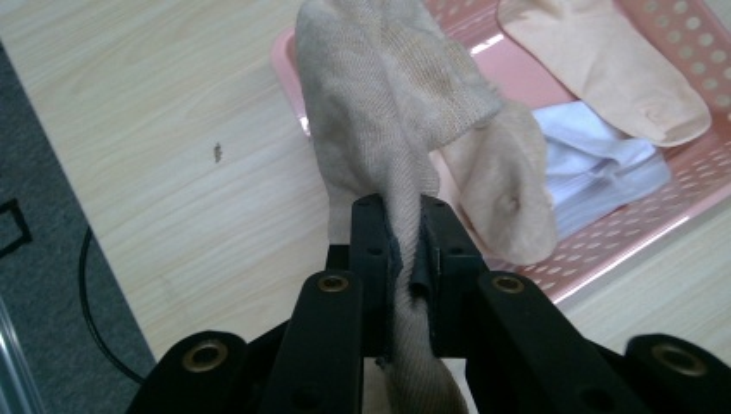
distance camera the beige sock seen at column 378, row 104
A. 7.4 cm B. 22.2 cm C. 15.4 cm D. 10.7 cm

D

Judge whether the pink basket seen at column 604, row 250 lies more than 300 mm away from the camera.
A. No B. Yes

A

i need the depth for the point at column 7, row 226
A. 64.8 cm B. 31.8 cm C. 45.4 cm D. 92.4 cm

D

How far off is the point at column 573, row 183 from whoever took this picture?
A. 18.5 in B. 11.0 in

B

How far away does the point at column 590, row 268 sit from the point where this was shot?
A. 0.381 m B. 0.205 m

B

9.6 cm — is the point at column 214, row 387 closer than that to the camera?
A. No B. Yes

B

